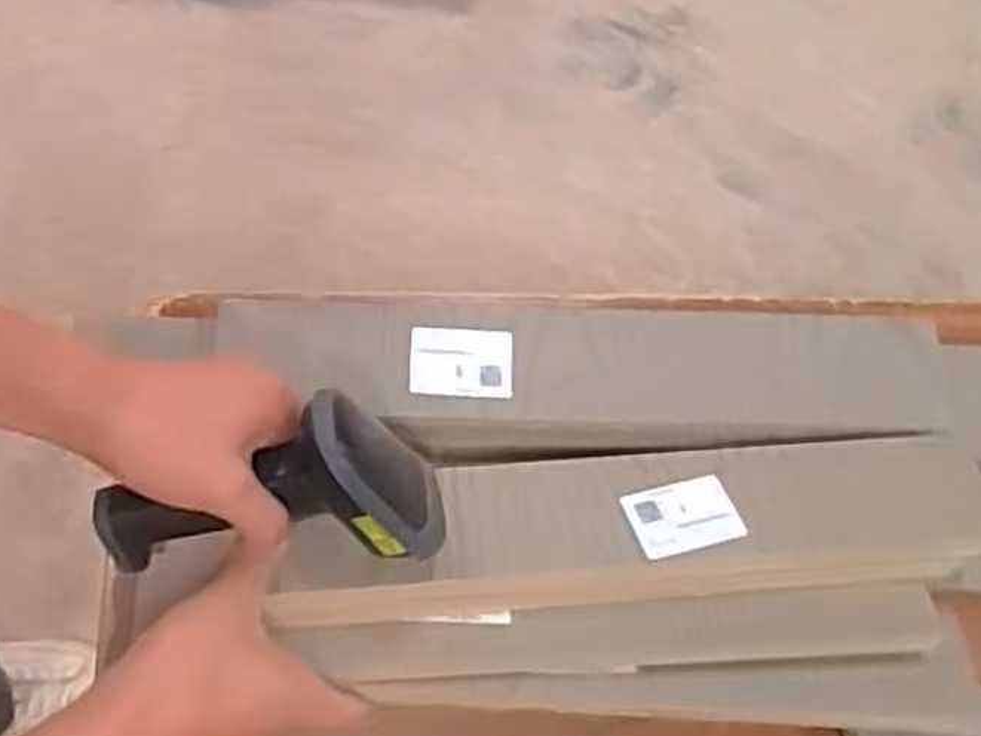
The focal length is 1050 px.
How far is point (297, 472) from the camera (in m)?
0.488
